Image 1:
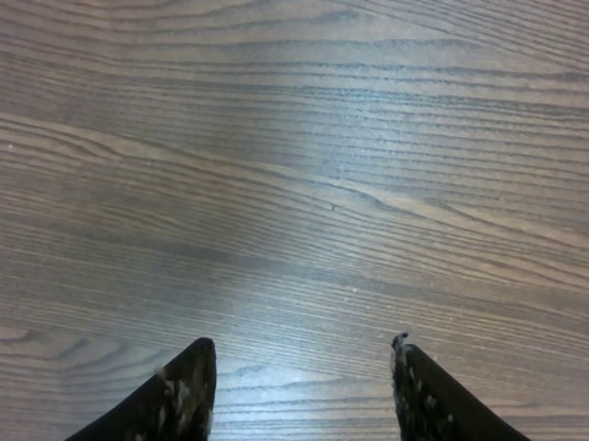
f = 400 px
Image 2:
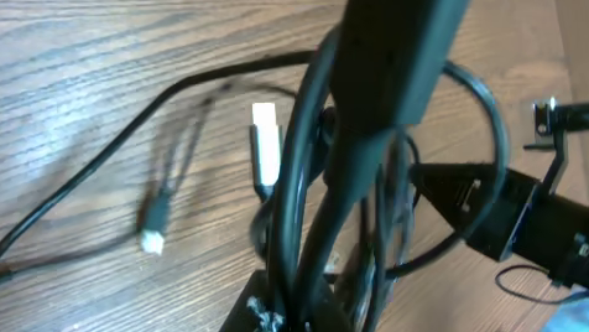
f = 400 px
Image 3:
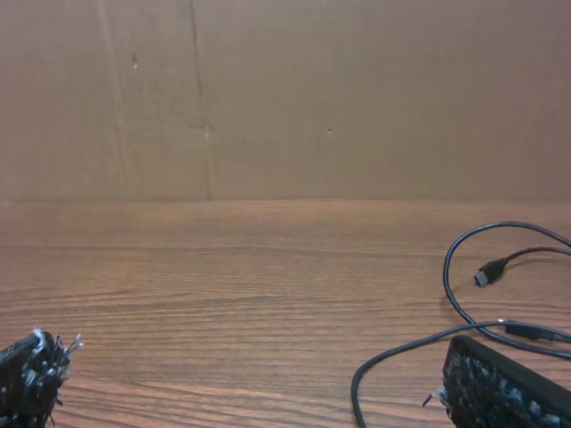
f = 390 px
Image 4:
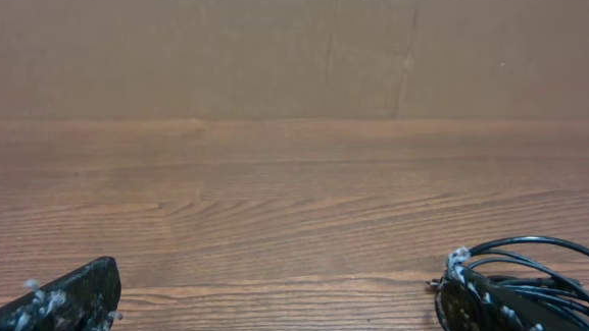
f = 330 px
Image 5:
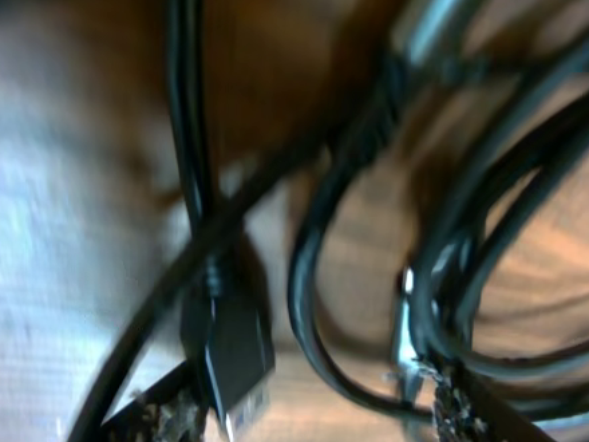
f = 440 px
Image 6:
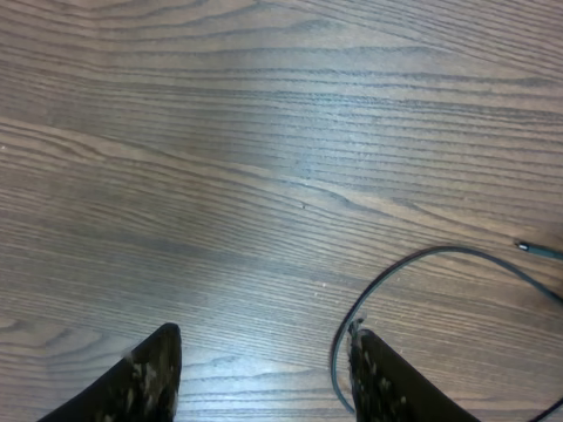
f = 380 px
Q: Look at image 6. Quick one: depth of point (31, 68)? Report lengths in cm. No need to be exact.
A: 27 centimetres.
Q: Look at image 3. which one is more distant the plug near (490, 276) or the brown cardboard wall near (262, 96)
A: The brown cardboard wall.
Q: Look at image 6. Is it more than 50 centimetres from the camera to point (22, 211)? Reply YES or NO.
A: NO.
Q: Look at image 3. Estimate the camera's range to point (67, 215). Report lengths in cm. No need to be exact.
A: 61 centimetres.
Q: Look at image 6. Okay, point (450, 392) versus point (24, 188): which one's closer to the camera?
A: Point (24, 188).
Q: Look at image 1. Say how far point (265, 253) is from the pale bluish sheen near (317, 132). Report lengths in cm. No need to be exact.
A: 10 centimetres.
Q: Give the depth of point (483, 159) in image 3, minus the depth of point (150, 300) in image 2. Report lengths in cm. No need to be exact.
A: 30 centimetres.
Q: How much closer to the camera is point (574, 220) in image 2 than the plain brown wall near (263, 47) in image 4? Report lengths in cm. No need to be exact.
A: 28 centimetres.
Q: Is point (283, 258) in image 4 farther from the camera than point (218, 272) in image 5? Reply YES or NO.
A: YES.
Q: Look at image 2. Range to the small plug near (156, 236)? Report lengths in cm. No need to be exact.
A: 31 centimetres.
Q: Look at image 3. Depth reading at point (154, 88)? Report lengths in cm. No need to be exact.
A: 58 centimetres.
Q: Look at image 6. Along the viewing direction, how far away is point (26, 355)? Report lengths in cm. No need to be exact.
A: 31 centimetres.
